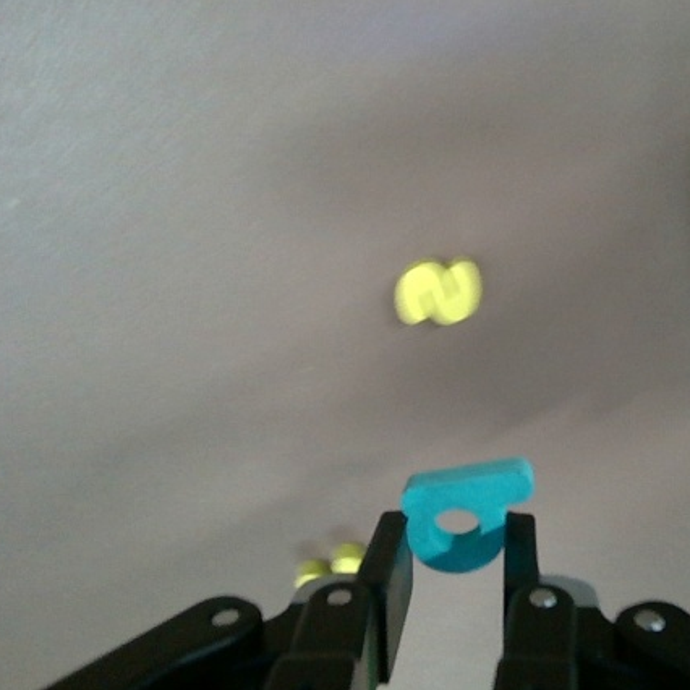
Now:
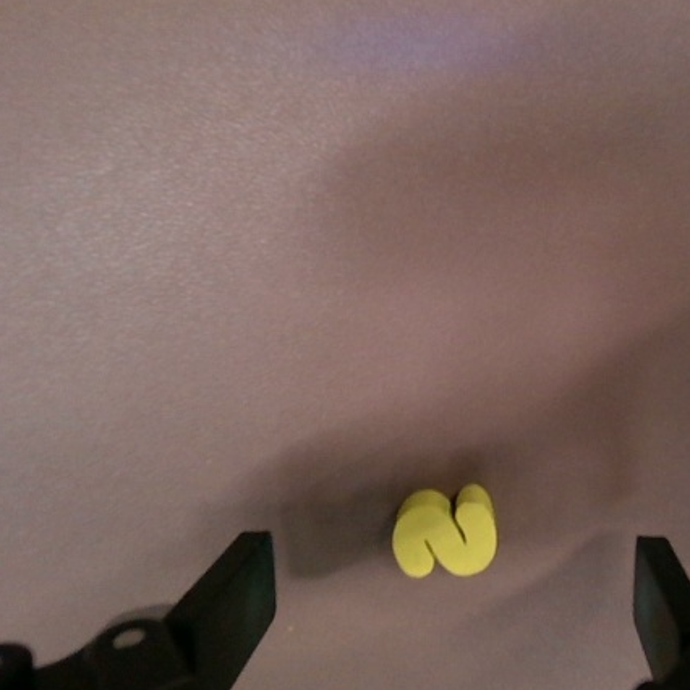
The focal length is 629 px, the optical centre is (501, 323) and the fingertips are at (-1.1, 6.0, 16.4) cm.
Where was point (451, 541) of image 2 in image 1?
[443, 294]
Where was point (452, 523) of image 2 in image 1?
[444, 281]
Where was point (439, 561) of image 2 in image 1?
[431, 311]
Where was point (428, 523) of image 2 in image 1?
[423, 282]
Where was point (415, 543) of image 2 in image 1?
[412, 299]
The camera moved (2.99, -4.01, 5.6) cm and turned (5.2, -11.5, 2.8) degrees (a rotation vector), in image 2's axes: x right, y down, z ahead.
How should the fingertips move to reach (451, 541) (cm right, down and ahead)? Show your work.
Same point in image 1: (443, 294)
Lens distortion: small
Corrected for the turn = (443, 294) rotated by (-5.2, 11.5, -2.8) degrees = (570, 351)
Shift in y = 351 - 541 = -190 px
Pixels from centre = 351 - 323 = 28 px
Depth = (focal length * move down - pixels from centre * move ahead) / shift = (629 * (-4.01) - 28 * 5.6) / (-190) = (-2522.29 - 156.8) / (-190) = -2679.09 / (-190) = 14.1 cm
Right of the camera = (x - centre x) * depth / focal length = (451 - 501) * 14.1 / 629 = -1.1 cm
Down from the camera = (y - centre y) * depth / focal length = (541 - 323) * 14.1 / 629 = 4.9 cm
From the fingertips = (right, down, depth) - fingertips = (-1.1, 4.9, 14.1) - (-1.1, 6.0, 16.4) = (0.0, -1.1, -2.3) cm
Between the fingers? maybe
